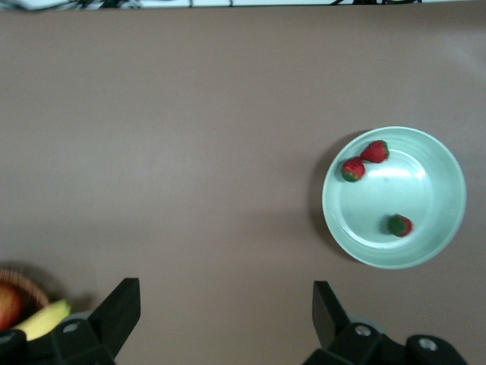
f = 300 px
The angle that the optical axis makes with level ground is 87°.
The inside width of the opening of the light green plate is 19 centimetres.
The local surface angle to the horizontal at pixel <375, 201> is 0°.
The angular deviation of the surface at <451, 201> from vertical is 52°.
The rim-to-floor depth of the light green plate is 2 centimetres.
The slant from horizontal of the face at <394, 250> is 23°.
